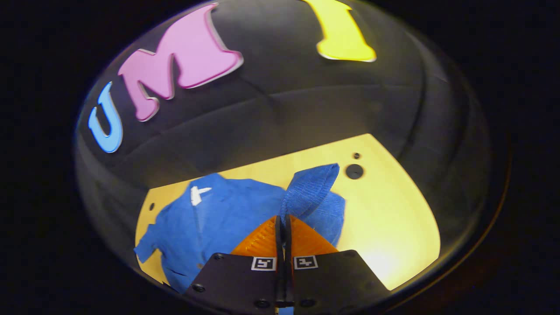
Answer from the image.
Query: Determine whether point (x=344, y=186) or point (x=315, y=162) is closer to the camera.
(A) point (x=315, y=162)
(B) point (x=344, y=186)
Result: B
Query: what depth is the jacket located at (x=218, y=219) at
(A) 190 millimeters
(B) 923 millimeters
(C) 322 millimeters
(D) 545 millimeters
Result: C
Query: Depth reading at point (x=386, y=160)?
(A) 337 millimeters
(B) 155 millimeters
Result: A
